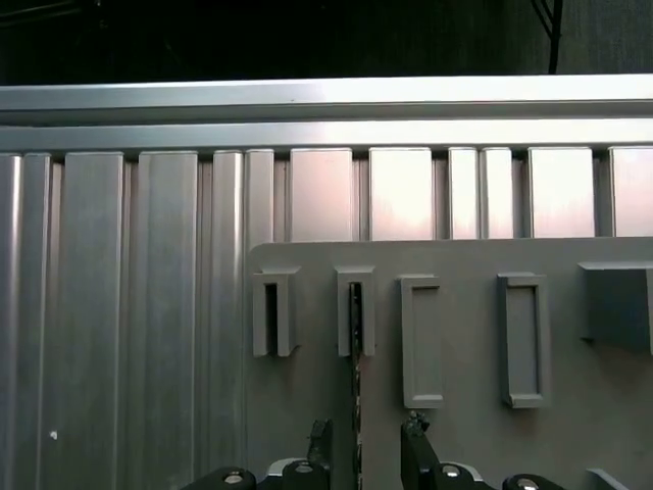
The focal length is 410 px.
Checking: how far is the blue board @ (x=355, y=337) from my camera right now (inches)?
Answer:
6.9 in.
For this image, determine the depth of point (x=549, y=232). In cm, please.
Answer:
19.8 cm.
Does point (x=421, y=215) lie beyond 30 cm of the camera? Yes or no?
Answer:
No.
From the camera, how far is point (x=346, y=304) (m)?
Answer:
0.180 m.
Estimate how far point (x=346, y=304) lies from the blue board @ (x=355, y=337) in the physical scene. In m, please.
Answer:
0.015 m.
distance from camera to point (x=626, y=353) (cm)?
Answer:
19.2 cm.
